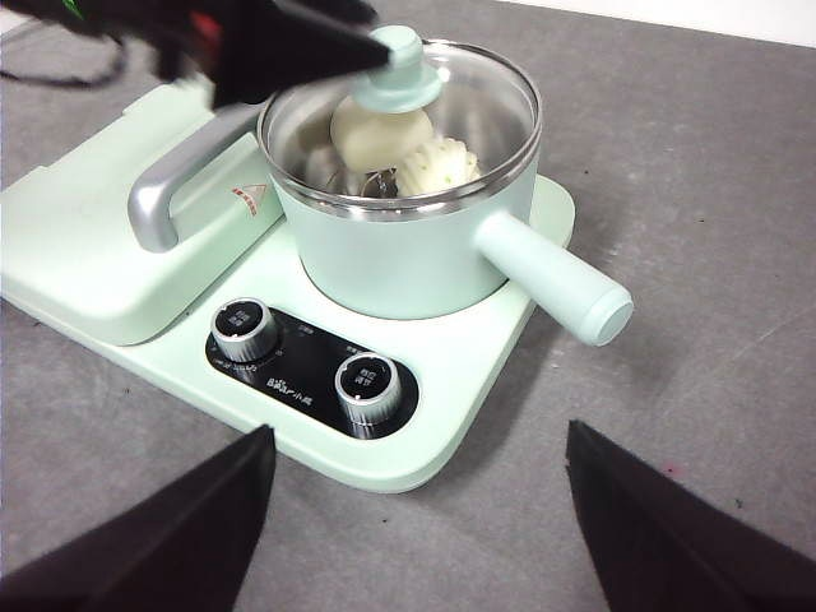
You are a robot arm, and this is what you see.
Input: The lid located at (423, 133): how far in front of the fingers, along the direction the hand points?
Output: Approximately 28.0 centimetres.
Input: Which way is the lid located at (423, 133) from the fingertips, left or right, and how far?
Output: 0.3 centimetres right.
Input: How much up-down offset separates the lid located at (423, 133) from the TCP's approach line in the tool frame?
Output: 4.1 centimetres up.
